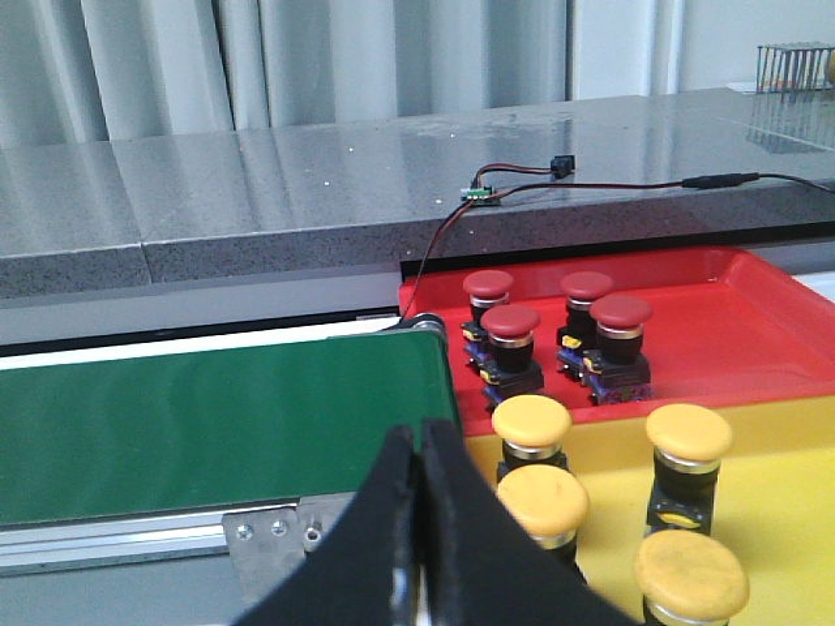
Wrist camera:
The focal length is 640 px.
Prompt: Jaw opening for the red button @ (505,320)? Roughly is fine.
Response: 36 mm

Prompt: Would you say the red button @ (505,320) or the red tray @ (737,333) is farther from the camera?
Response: the red tray

